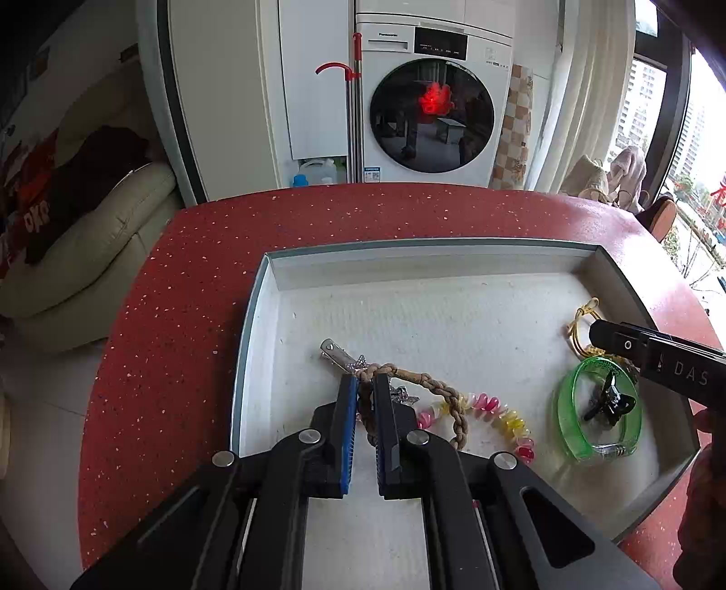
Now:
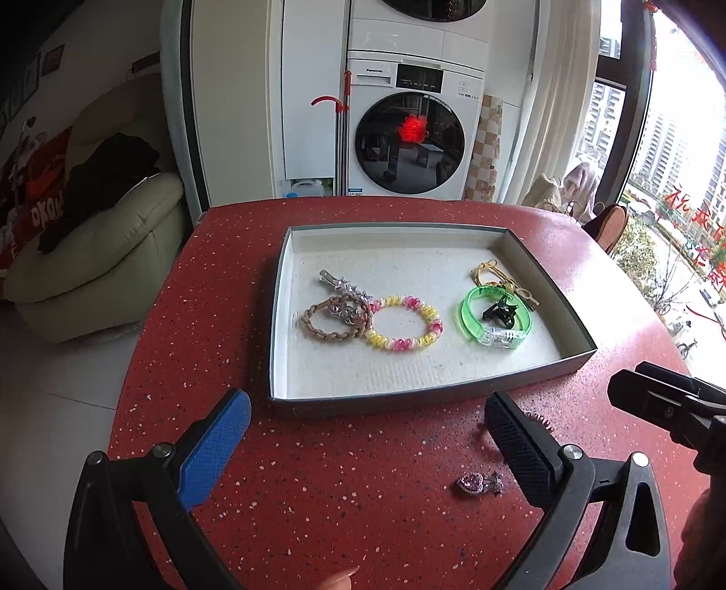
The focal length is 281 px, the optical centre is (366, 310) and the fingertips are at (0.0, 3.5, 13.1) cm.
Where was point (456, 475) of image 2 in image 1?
out of view
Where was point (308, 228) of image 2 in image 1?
[297, 253]
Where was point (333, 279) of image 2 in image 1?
[344, 358]
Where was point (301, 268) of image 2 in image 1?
[290, 324]
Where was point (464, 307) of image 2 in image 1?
[561, 402]
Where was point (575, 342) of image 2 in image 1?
[680, 442]
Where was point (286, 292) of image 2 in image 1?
[265, 376]
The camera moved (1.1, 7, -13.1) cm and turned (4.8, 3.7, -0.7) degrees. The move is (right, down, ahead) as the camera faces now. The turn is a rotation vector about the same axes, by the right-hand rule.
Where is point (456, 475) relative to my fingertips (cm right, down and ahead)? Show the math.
In image 1: out of view, so can't triangulate
Depth ≈ 16.5 cm
Right of the camera ≈ 6.4 cm
Down from the camera ≈ 11.6 cm
From the fingertips = (right, down, depth) − fingertips = (6.4, 11.6, 16.5) − (0.0, 3.5, 13.1) = (6.4, 8.1, 3.4) cm
Between the fingers? no
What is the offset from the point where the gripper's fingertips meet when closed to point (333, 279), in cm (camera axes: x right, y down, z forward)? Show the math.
In image 1: (344, 358)
Lens distortion: small
With the camera's turn undone = (344, 358) rotated by (-4.8, -3.7, 0.7) degrees = (324, 383)
Parallax in y = 383 − 279 = 104 px
Pixels from centre = 383 − 310 = 73 px
Depth = (focal length × move down − pixels from centre × move ahead) ÷ parallax = (281 × 7 − 73 × (-13.1)) ÷ 104 = (1967 − (-956.3)) ÷ 104 = 2923.3 ÷ 104 = 28.1 cm
Right of the camera = (x − centre x) × depth ÷ focal length = (333 − 366) × 28.1 ÷ 281 = -3.3 cm
Down from the camera = (y − centre y) × depth ÷ focal length = (279 − 310) × 28.1 ÷ 281 = -3.1 cm
From the fingertips = (right, down, depth) − fingertips = (-3.3, -3.1, 28.1) − (0.0, 3.5, 13.1) = (-3.3, -6.6, 15.0) cm
Between the fingers? no
